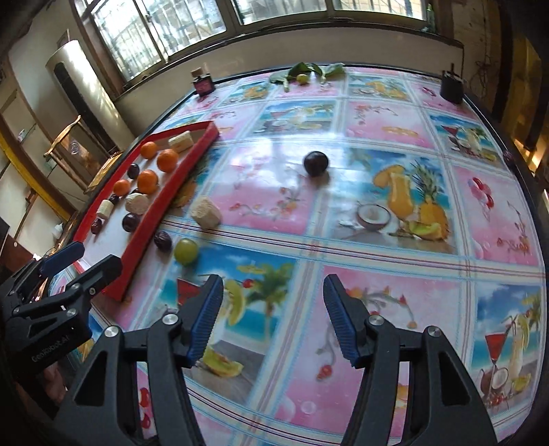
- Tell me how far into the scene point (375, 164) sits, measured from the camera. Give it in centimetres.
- 20.6 centimetres
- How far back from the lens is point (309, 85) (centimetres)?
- 36.8 centimetres
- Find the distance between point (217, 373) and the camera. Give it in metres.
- 0.128 metres
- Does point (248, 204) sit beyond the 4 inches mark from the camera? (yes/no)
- yes
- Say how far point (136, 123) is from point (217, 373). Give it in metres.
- 2.196 metres
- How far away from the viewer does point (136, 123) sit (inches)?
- 61.0 inches
